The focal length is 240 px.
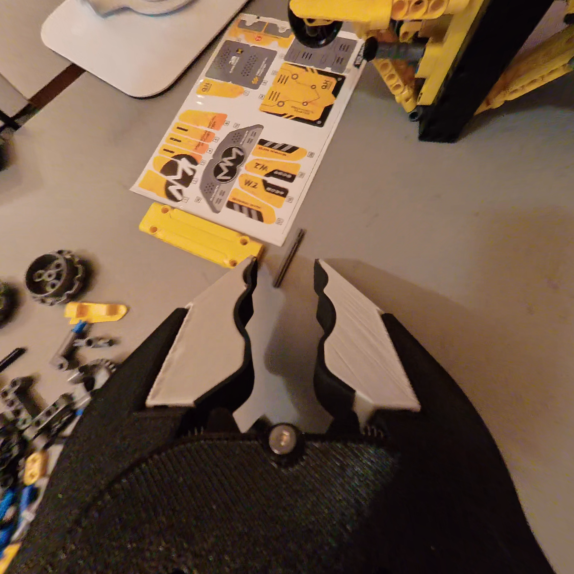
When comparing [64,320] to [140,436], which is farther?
[64,320]

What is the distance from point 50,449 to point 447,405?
0.715ft

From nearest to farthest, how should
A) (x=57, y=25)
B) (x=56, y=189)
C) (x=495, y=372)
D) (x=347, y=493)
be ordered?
(x=347, y=493), (x=495, y=372), (x=56, y=189), (x=57, y=25)

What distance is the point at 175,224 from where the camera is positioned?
168 mm

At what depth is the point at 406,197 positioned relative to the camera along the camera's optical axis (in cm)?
16.3

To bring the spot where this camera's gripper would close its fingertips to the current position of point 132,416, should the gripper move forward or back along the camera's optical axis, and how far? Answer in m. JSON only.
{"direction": "back", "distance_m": 0.093}

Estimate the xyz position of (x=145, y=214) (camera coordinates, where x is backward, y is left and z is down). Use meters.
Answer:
(-0.181, 0.107, -0.055)

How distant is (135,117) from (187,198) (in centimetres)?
9.5

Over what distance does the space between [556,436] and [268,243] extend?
19.2 cm

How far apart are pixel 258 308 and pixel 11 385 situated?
0.164 meters

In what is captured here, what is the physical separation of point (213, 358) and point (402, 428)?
0.180 ft

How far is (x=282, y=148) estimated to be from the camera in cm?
18.2

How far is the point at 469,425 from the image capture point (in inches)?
2.30

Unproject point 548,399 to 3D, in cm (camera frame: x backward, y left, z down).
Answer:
(-13.0, -14.1, 6.0)

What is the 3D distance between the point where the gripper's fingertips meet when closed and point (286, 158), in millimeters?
86

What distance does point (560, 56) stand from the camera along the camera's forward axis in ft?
0.416

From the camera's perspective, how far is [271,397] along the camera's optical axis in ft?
0.473

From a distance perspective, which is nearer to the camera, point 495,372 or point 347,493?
point 347,493

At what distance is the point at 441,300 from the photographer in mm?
147

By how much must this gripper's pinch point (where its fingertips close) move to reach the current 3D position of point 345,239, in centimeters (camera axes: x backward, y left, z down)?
(-0.9, -3.9, -1.8)

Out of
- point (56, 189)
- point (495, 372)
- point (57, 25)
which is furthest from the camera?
point (57, 25)

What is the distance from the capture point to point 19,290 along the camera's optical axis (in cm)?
17.7

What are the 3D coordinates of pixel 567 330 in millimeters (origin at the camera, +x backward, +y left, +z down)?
(-136, -158, 25)

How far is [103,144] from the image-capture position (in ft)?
0.655

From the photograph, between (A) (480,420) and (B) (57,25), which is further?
(B) (57,25)

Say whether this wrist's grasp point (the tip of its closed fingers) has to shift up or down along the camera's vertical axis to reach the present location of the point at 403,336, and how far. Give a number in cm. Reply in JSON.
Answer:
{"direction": "down", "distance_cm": 3.2}

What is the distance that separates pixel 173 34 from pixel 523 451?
1.289 feet
